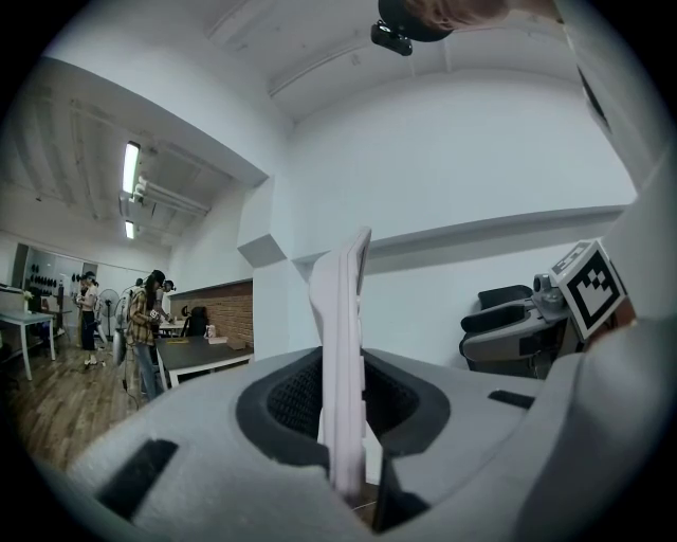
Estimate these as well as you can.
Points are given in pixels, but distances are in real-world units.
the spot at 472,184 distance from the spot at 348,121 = 111 cm
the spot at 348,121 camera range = 106 cm
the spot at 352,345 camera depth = 8 cm
